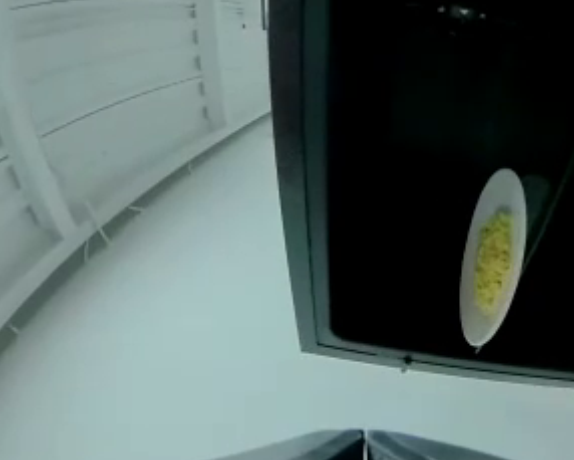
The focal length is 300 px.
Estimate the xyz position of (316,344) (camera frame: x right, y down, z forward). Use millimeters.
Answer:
(26, 114, 290)

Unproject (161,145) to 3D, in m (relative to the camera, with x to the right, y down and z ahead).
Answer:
(-1.083, -0.730, 2.669)

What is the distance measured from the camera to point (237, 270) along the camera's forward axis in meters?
1.632

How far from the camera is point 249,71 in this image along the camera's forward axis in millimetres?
3604

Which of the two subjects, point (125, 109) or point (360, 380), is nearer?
point (360, 380)

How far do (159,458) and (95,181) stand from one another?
6.073 ft

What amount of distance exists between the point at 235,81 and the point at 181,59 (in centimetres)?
80.2

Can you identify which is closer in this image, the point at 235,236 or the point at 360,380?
the point at 360,380

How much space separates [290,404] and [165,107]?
8.428 ft

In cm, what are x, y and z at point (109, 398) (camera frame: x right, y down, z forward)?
(-75.8, 63.5, 109.0)

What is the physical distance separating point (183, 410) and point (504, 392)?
1.208 meters

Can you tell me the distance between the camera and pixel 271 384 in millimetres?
1056

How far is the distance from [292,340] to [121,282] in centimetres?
107.0

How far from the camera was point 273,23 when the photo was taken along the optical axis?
15.3 cm

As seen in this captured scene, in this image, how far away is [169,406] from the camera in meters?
1.036

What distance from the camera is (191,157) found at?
2724 millimetres

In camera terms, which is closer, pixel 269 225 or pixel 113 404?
pixel 113 404

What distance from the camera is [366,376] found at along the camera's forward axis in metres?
1.008

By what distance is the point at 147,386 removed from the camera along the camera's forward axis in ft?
3.673

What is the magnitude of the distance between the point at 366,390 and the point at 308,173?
1015 mm

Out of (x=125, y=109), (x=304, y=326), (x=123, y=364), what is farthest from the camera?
(x=125, y=109)

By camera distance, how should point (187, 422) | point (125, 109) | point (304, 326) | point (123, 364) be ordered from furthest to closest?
point (125, 109) > point (123, 364) > point (187, 422) > point (304, 326)

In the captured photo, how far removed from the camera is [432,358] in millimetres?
245
